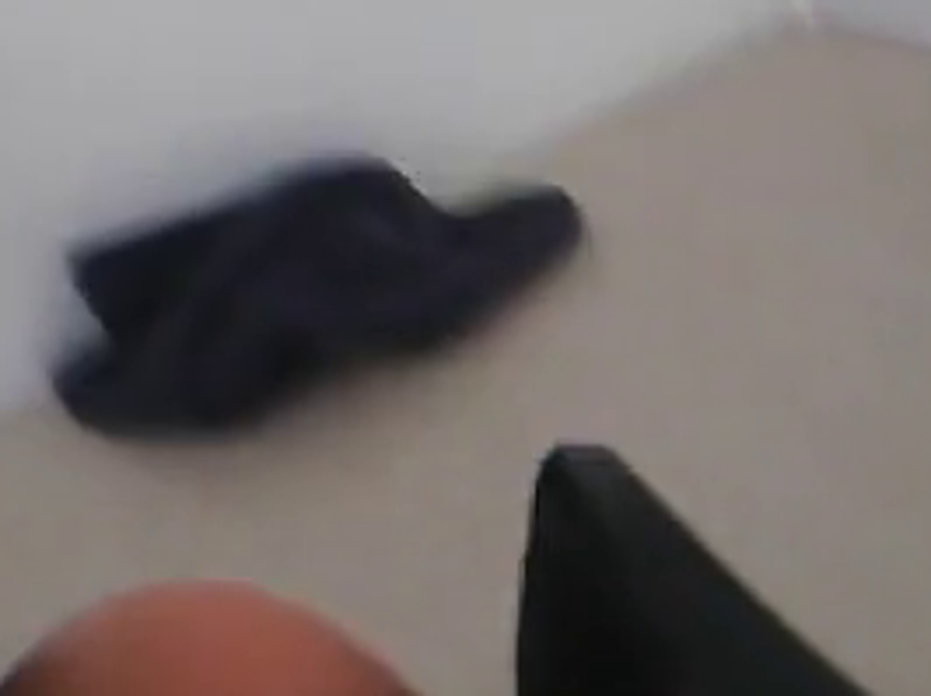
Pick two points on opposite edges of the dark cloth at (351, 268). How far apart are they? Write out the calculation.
True size ≈ 22.0 cm
Edges: (56, 375), (563, 192)
Apparent size = √((563 − 56)² + (375 − 192)²) = 539 px
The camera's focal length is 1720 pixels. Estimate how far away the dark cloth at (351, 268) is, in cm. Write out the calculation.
Distance from the camera = focal length × true size / apparent size = 1720 × 22.0 / 539 = 70.2 cm
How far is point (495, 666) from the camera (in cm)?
47.7
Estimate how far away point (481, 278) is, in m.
0.652
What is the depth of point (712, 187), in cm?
69.1
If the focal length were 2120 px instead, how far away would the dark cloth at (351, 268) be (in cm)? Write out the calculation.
Distance from the camera = focal length × true size / apparent size = 2120 × 22.0 / 539 = 86.5 cm
